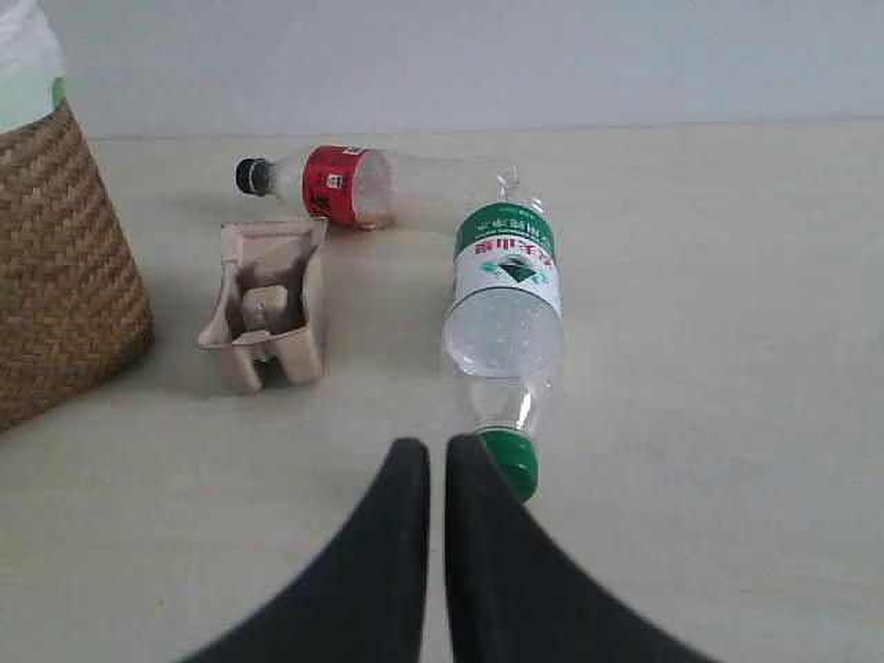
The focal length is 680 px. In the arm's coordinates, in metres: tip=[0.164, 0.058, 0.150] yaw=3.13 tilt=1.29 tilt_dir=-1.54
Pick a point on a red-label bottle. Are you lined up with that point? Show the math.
Red-label bottle: pixel (375, 187)
Where the gripper would land if lowered straight down: below the image
Gap right in the image ≈ -0.065 m
Gap up in the image ≈ 0.385 m
Image right, in the arm's axes = (cos(yaw), sin(yaw)) = (cos(3.13), sin(3.13)) = (-1.000, 0.012)
Image up, in the arm's axes = (-sin(yaw), cos(yaw)) = (-0.012, -1.000)
Move = gap right · image right + gap up · image up = -0.065 · (-1.000, 0.012) + 0.385 · (-0.012, -1.000) = (0.060, -0.386) m
New position = tip + move = (0.164, 0.058) + (0.060, -0.386) = (0.224, -0.328) m
Distance to move = √(0.060² + (-0.386)²) = 0.391 m
Lined up (within 0.02 m)? 0.391 ≥ 0.02, so no
